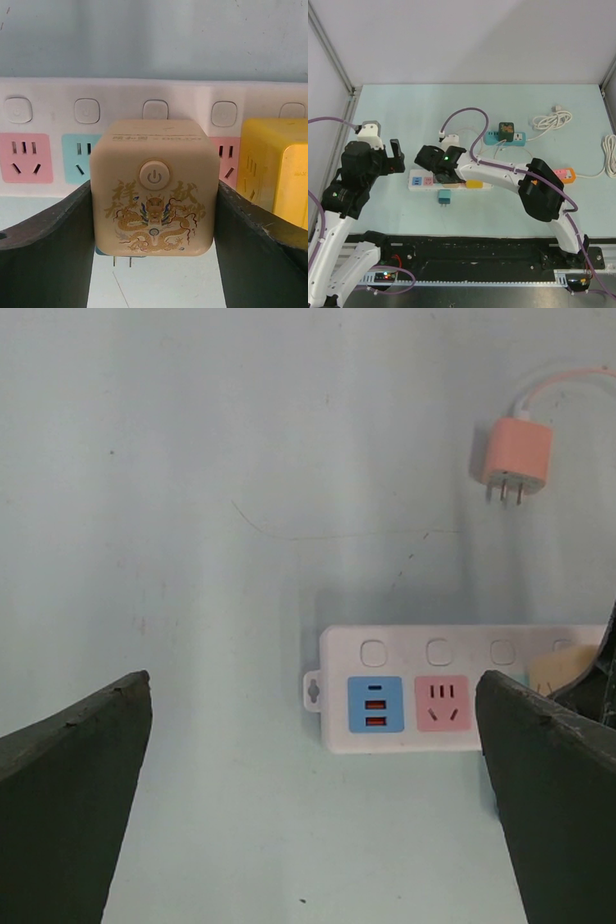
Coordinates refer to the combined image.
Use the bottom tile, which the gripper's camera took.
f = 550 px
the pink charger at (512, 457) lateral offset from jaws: right: 13.8 centimeters
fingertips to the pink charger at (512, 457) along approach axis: 25.3 centimeters
